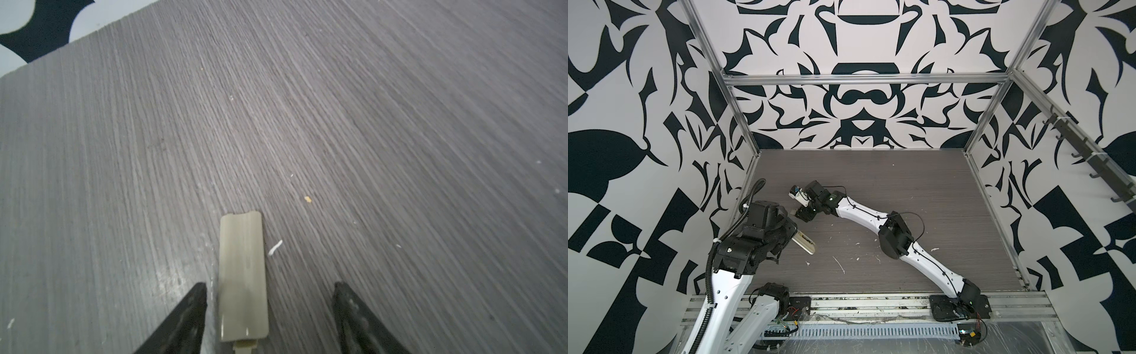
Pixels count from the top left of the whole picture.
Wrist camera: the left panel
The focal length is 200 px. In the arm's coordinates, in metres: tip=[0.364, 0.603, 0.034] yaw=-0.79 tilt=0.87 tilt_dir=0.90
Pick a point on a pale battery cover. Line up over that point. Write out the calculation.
Pale battery cover: pixel (242, 268)
Where the gripper would land: (271, 290)
Offset right in the image ≈ -0.015 m
Offset up in the image ≈ 0.009 m
Image right, in the arm's axes = (cos(yaw), sin(yaw)) = (cos(-0.79), sin(-0.79)) = (0.704, -0.710)
Image up, in the arm's axes = (-sin(yaw), cos(yaw)) = (0.710, 0.704)
Move = offset right × image right + offset up × image up = -0.015 × (0.704, -0.710) + 0.009 × (0.710, 0.704) = (-0.004, 0.017) m
Target = tip + move = (0.364, 0.603) + (-0.004, 0.017) = (0.360, 0.620) m
Length of the move = √((-0.004)² + 0.017²) = 0.017 m
Already lined up (within 0.02 m)? 0.017 < 0.02, so yes
